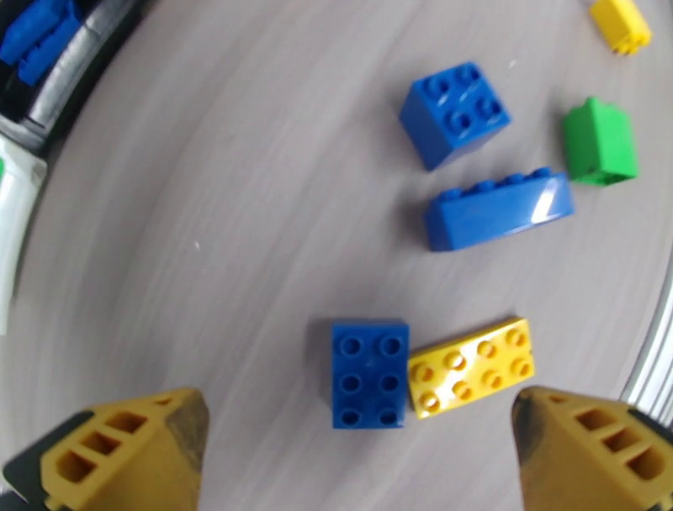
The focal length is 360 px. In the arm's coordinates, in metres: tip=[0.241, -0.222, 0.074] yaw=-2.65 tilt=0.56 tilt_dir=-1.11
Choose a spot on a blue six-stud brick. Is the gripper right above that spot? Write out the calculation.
Blue six-stud brick: at (369, 373)
Spot straight below the gripper: (356, 371)
Offset right in the image ≈ 0.005 m
Offset up in the image ≈ -0.001 m
Image right, in the arm's axes = (cos(yaw), sin(yaw)) = (cos(-2.65), sin(-2.65)) = (-0.882, -0.472)
Image up, in the arm's axes = (-sin(yaw), cos(yaw)) = (0.472, -0.882)
Move = offset right × image right + offset up × image up = 0.005 × (-0.882, -0.472) + (-0.001) × (0.472, -0.882) = (-0.005, -0.001) m
Target = tip + move = (0.241, -0.222) + (-0.005, -0.001) = (0.236, -0.223) m
Length of the move = √((-0.005)² + (-0.001)²) = 0.005 m
Lined up (within 0.02 m)? 0.005 < 0.02, so yes
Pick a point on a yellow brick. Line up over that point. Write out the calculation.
Yellow brick: at (471, 367)
Spot straight below the gripper: (356, 371)
Offset right in the image ≈ 0.054 m
Offset up in the image ≈ -0.004 m
Image right, in the arm's axes = (cos(yaw), sin(yaw)) = (cos(-2.65), sin(-2.65)) = (-0.882, -0.472)
Image up, in the arm's axes = (-sin(yaw), cos(yaw)) = (0.472, -0.882)
Move = offset right × image right + offset up × image up = 0.054 × (-0.882, -0.472) + (-0.004) × (0.472, -0.882) = (-0.050, -0.022) m
Target = tip + move = (0.241, -0.222) + (-0.050, -0.022) = (0.191, -0.244) m
Length of the move = √((-0.050)² + (-0.022)²) = 0.055 m
Lined up before moving (within 0.02 m)? 0.055 ≥ 0.02, so no
